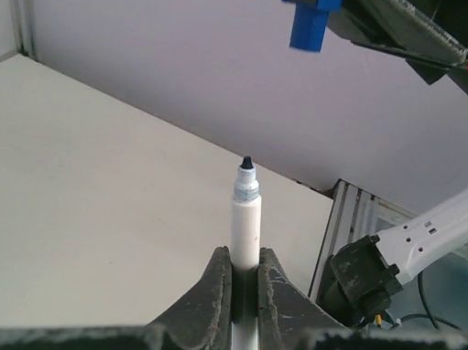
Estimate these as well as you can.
Question: Please find the distance between the thin white plastic marker pen and the gripper's fingertips.
Answer: about 4.1 centimeters

